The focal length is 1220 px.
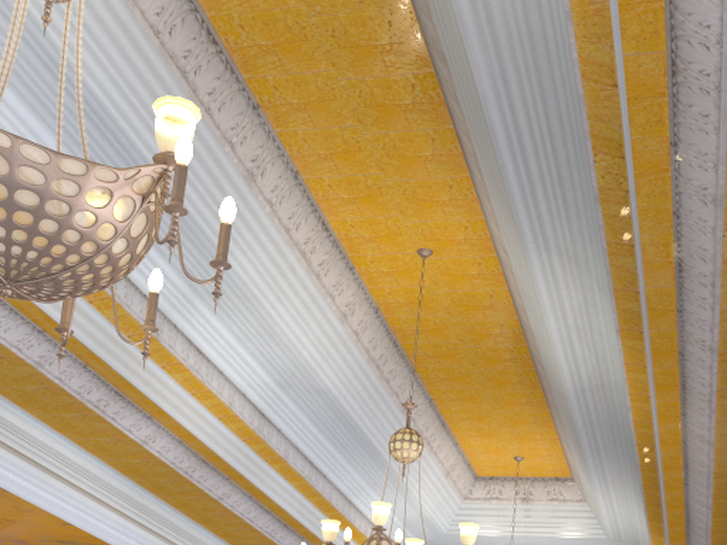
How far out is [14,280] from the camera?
310 centimetres

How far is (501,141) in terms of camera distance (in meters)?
5.39

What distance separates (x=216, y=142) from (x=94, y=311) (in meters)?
1.08

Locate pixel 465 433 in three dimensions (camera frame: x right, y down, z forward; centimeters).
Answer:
(86, 132, 1037)

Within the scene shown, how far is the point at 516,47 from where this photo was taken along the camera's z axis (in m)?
4.82

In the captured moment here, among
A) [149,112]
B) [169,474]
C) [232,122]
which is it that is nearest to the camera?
[149,112]

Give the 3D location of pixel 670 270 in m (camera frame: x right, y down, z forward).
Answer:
(1.21, 0.00, 5.03)

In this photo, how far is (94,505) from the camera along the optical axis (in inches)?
289

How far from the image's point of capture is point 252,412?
8.08 m

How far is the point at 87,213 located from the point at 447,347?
5.87 meters

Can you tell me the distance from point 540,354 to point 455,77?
9.93 ft

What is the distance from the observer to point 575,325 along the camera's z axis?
6.95 metres

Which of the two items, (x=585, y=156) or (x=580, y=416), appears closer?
(x=585, y=156)

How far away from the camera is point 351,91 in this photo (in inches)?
239

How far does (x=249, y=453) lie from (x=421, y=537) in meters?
3.85

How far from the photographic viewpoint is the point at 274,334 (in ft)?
24.5

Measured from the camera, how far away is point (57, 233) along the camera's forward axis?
9.81 ft

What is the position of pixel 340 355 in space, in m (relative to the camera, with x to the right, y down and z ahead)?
(-0.15, 0.53, 8.14)

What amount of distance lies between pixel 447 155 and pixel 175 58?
1516mm

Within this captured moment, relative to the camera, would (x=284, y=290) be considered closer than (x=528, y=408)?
Yes

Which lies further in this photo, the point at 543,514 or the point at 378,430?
the point at 543,514

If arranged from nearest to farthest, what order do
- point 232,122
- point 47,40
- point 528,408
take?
point 47,40
point 232,122
point 528,408

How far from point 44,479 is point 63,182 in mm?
4245
